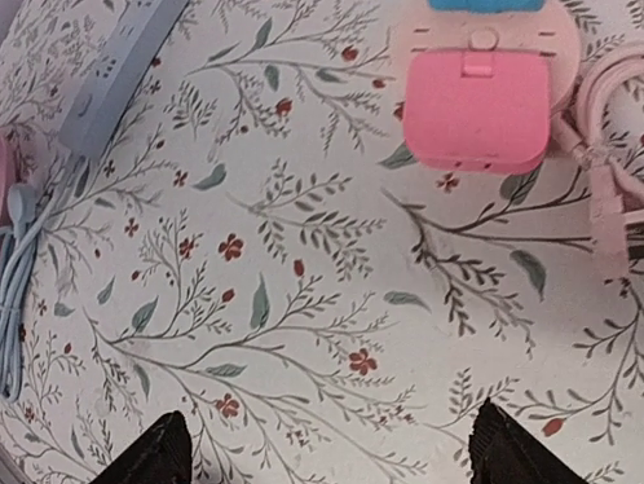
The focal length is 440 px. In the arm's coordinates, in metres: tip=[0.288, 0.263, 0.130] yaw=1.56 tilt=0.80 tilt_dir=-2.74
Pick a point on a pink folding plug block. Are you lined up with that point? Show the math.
Pink folding plug block: at (476, 114)
Spot straight below the gripper: (426, 378)
Offset right in the picture ≈ 0.039 m
Offset up in the picture ≈ 0.111 m
Picture right, in the arm's axes = (cos(yaw), sin(yaw)) = (cos(1.56), sin(1.56)) = (0.011, 1.000)
Picture up, in the arm's axes = (-sin(yaw), cos(yaw)) = (-1.000, 0.011)
Move = offset right × picture right + offset up × picture up = 0.039 × (0.011, 1.000) + 0.111 × (-1.000, 0.011) = (-0.111, 0.040) m
New position = tip + move = (0.288, 0.263) + (-0.111, 0.040) = (0.177, 0.303) m
Distance to move = √((-0.111)² + 0.040²) = 0.118 m
Lined up (within 0.02 m)? 0.118 ≥ 0.02, so no
